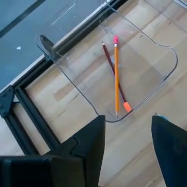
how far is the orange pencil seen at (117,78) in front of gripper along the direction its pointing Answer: 28.6 cm
